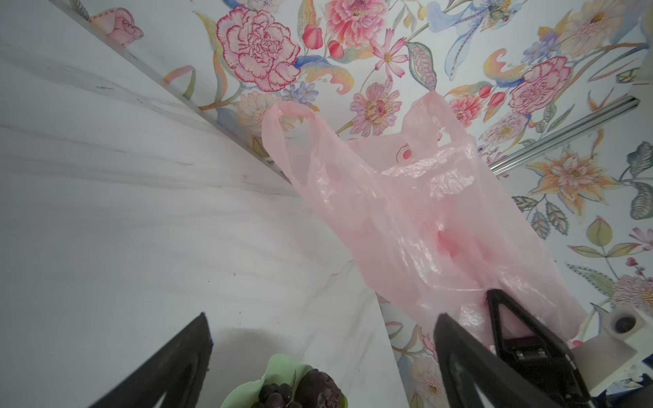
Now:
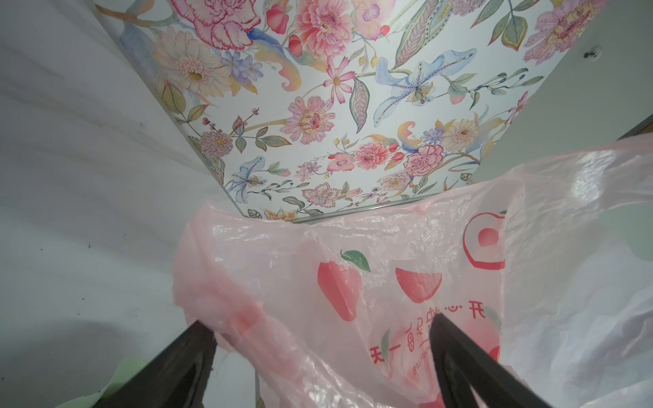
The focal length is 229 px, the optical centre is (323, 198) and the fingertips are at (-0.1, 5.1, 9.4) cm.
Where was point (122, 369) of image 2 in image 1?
[273, 361]
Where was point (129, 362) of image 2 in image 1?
[278, 357]
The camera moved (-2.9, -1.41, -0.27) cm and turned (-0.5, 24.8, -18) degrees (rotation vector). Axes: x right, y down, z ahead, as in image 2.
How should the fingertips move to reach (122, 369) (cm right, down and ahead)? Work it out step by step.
In image 1: (273, 361)
Lens distortion: small, but non-square pixels can throw off triangulation
Estimated depth ≈ 21.2 cm
Right of the camera ≈ -18.6 cm
Down from the camera ≈ 14.8 cm
From the fingertips = (right, down, depth) − fingertips = (-18.6, 14.8, 21.2) − (-0.1, 5.1, 9.4) = (-18.5, 9.7, 11.8) cm
Between the fingers? no
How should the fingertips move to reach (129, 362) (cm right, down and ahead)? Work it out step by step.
In image 1: (278, 357)
Lens distortion: small, but non-square pixels can throw off triangulation
Estimated depth ≈ 22.1 cm
Right of the camera ≈ -18.7 cm
Down from the camera ≈ 14.9 cm
From the fingertips = (right, down, depth) − fingertips = (-18.7, 14.9, 22.1) − (-0.1, 5.1, 9.4) = (-18.6, 9.8, 12.7) cm
Between the fingers? no
